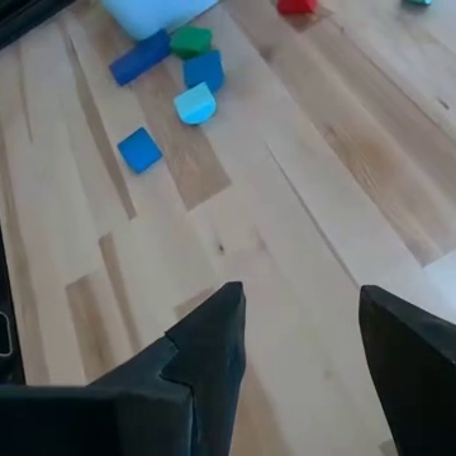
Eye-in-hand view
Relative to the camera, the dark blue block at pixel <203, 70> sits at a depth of 39.9 centimeters.
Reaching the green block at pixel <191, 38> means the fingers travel 8.5 centimeters to the left, 9.3 centimeters up and 37.0 centimeters forward.
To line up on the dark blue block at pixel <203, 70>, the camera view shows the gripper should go up.
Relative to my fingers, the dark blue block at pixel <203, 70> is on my left.
